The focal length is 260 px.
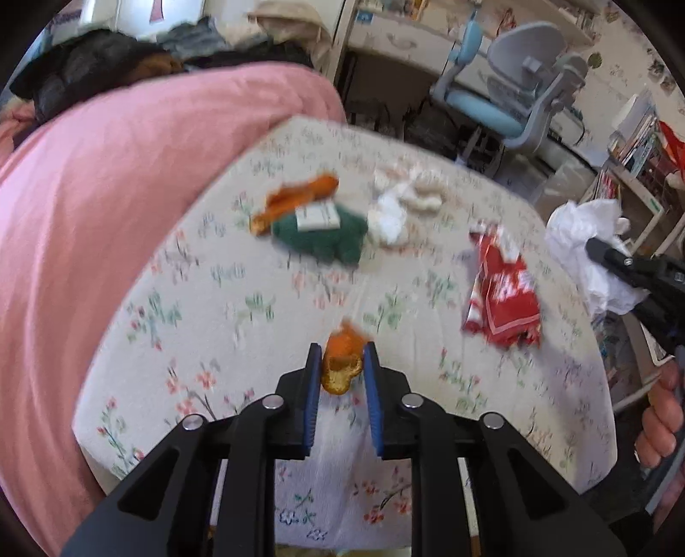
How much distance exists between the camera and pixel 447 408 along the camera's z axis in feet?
0.473

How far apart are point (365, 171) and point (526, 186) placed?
0.927m

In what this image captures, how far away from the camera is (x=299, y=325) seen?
15.7 cm

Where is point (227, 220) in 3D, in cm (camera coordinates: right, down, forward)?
(-9.2, -5.5, 19.4)

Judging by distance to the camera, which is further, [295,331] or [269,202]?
[269,202]

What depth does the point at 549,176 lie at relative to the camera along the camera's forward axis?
0.675 m

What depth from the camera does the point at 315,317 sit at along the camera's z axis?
0.163 m

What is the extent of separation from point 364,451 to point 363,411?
23 mm

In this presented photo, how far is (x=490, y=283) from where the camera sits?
201 millimetres

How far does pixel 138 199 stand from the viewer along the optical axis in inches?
6.19

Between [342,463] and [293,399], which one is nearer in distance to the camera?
[293,399]

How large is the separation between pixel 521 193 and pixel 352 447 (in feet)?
3.721

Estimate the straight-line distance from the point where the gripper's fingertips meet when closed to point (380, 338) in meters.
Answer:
0.043

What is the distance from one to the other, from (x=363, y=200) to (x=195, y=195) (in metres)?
0.165

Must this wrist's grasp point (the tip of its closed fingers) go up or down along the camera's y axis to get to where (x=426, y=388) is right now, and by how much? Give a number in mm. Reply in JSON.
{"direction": "down", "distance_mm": 28}

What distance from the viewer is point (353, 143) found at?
1.129 feet

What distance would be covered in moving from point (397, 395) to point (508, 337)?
150mm

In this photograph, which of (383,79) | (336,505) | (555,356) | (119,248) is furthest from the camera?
(383,79)

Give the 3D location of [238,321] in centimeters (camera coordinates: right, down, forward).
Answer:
(-6.1, 2.0, 14.7)

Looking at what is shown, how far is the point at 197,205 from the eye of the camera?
0.197 metres

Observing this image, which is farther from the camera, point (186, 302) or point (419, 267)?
point (419, 267)

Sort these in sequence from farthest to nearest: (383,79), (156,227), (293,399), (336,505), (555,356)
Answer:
(383,79) → (555,356) → (156,227) → (336,505) → (293,399)

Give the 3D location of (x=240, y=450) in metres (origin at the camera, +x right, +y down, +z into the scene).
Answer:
(-0.024, 0.039, 0.051)

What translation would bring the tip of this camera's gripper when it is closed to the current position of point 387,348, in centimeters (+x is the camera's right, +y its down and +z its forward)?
(2.9, 0.3, 3.1)

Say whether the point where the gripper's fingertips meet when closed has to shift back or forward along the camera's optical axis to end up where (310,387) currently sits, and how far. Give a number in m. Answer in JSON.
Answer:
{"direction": "back", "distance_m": 0.048}

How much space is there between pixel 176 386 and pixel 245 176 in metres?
0.205

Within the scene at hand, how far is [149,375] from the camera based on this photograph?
0.360 ft
